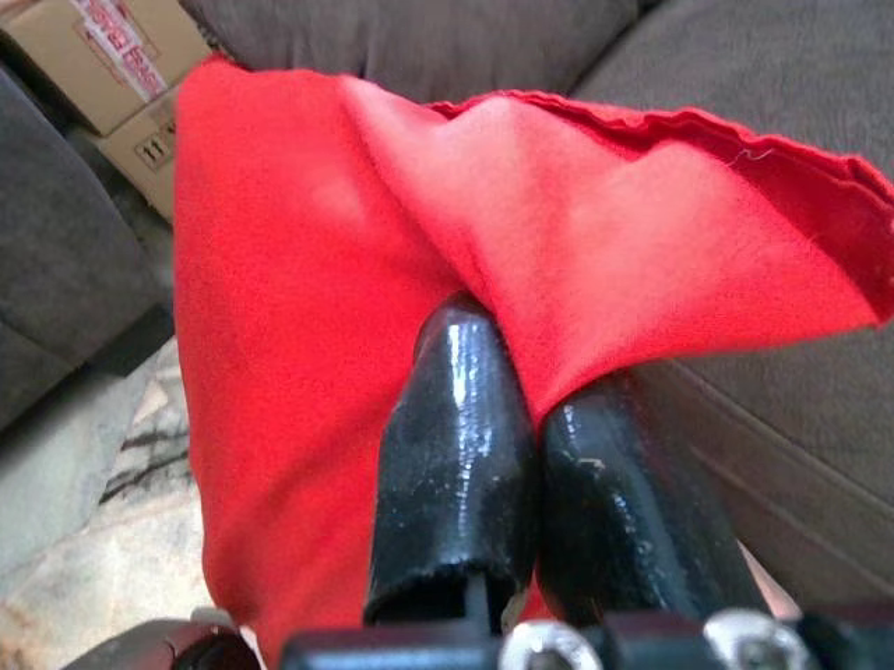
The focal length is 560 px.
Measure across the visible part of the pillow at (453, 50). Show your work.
Physical span ~ 18.8 cm
Edge pixels: (228, 50), (602, 50)
Span in pixels = 602 - 228 = 374 px
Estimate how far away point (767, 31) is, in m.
0.24
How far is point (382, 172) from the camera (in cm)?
10.4
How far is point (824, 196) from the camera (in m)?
0.07
